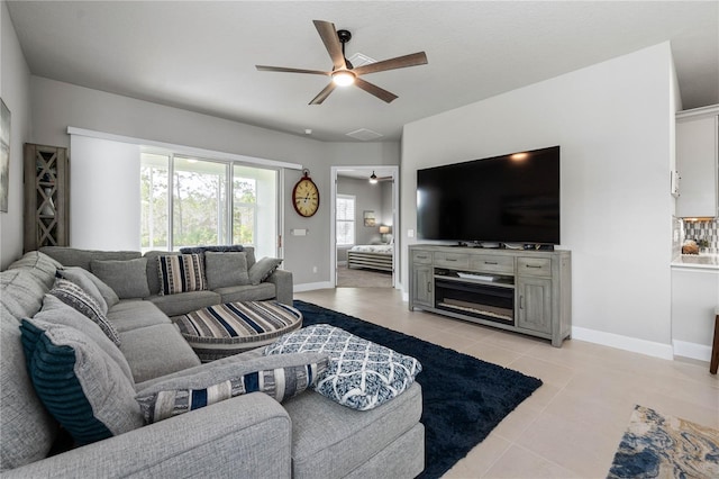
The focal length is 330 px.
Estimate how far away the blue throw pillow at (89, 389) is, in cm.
78.9
